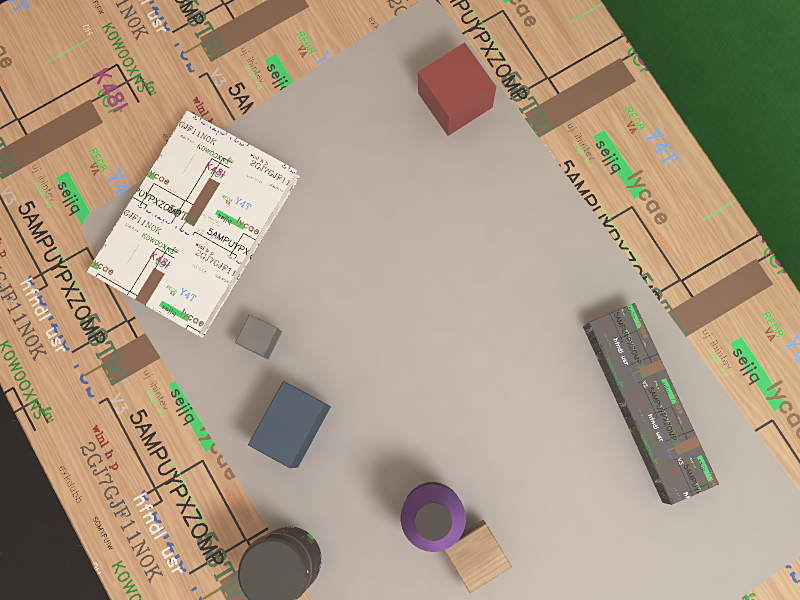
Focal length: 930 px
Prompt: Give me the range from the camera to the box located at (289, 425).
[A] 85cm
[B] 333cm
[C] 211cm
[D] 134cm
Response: A

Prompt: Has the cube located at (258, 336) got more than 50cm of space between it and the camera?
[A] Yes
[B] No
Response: A

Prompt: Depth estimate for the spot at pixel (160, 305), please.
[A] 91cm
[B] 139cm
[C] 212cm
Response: A

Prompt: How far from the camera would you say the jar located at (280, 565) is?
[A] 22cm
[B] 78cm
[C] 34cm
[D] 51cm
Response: B

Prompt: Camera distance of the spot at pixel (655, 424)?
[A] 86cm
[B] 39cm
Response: A

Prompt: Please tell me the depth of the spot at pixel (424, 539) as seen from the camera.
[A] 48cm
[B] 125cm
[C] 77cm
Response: C

